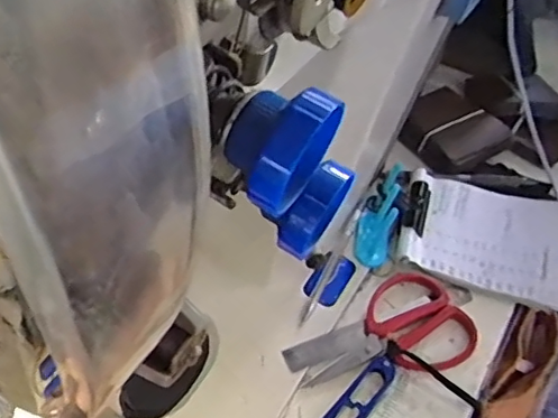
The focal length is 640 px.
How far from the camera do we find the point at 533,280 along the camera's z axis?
0.562 m

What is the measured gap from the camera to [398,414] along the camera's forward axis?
0.481m

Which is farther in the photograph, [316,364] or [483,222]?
[483,222]

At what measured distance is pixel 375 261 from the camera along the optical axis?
57.6 centimetres

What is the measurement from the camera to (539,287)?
559 millimetres

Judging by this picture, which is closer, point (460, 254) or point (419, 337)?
point (419, 337)

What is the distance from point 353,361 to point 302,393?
4.9 cm

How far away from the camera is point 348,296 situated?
1.788 feet

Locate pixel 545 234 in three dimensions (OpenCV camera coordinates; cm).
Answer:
(24.1, 2.4, 59.9)

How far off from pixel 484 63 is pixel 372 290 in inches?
17.25

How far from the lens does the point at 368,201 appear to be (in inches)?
24.11

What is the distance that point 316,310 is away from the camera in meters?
0.531

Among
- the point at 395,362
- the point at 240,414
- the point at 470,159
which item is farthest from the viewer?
the point at 470,159

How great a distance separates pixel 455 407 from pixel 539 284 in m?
0.144

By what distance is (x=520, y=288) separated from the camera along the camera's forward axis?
560mm

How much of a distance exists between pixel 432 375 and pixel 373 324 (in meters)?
0.060

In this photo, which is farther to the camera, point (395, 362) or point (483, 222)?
point (483, 222)

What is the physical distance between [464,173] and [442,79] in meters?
0.226

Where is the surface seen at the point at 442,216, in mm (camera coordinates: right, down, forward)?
(151, 7, 602)

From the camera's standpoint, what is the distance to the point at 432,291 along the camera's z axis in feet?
1.845

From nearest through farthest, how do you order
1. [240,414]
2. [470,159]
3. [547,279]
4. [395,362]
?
[240,414], [395,362], [547,279], [470,159]

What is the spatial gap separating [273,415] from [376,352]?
9.8 cm

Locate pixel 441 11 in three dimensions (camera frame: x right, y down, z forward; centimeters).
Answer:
(9.4, -11.5, 38.1)
